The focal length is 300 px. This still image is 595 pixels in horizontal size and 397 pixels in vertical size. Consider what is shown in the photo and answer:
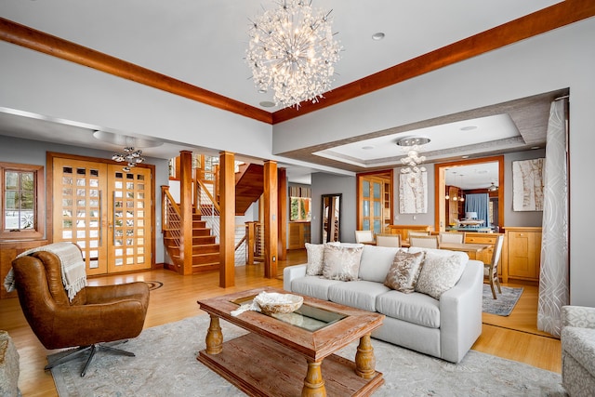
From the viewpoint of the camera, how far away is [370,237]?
22.2ft

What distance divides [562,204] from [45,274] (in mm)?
4771

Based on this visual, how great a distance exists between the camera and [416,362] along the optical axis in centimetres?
264

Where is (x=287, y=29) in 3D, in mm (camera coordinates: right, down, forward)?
(-77, -1339, 2385)

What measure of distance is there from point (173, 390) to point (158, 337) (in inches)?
43.7

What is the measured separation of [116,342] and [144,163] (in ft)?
16.5

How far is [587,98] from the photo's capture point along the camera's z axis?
110 inches

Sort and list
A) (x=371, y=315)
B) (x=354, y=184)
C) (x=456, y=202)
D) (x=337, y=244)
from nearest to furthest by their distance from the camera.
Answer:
(x=371, y=315), (x=337, y=244), (x=354, y=184), (x=456, y=202)

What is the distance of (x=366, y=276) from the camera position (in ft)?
12.4

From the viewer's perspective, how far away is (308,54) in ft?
8.07

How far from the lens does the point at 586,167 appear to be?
110 inches

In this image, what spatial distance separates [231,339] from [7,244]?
436cm

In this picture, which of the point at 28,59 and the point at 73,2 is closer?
the point at 73,2

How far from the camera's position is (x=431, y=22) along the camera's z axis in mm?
3010

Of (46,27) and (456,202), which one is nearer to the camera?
(46,27)

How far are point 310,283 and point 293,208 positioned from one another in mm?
8011

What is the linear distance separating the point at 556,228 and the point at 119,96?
5.32 m

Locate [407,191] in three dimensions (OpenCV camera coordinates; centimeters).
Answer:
(284, -17, 778)

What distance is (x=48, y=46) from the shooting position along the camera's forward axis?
3.35 m

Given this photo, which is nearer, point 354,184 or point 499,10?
point 499,10

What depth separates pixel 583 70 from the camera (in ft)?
9.16

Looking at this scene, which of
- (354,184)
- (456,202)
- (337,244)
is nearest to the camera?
(337,244)

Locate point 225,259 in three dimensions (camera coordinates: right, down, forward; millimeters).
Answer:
(-1270, 1082, 5312)
